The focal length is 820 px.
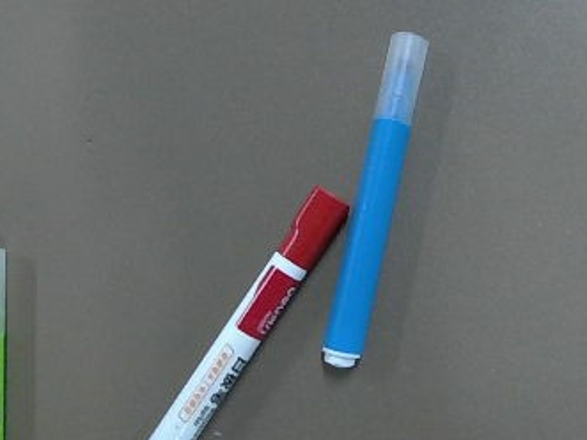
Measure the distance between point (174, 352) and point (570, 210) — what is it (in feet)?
0.56

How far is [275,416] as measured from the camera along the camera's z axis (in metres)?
0.33

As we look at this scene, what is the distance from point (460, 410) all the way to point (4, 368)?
0.621ft

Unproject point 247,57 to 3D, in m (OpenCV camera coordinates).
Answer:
(-0.019, -0.068, 0.346)

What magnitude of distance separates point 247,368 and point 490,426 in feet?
0.33

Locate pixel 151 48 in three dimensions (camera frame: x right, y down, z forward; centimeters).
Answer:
(-5.9, -7.2, 35.6)

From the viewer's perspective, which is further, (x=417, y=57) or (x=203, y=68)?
(x=203, y=68)

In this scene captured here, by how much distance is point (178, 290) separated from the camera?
344 mm

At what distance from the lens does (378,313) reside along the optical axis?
324mm

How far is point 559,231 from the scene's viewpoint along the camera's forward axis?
31.1 cm

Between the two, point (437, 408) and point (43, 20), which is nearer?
point (437, 408)

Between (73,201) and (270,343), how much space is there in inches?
4.07

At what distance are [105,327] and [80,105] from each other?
0.09 meters

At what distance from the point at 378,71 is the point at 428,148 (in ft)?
0.12

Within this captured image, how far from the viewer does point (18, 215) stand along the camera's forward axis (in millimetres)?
362

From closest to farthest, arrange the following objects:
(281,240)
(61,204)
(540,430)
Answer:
(540,430)
(281,240)
(61,204)

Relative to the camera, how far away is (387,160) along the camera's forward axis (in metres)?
0.32

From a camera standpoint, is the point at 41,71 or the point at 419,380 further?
the point at 41,71

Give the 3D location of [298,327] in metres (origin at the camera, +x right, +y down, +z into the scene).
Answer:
(0.002, 0.043, 0.331)

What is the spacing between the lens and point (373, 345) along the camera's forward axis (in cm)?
32.4

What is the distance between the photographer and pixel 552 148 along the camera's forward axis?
12.39 inches

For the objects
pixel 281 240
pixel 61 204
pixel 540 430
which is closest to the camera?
pixel 540 430

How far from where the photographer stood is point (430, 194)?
324mm
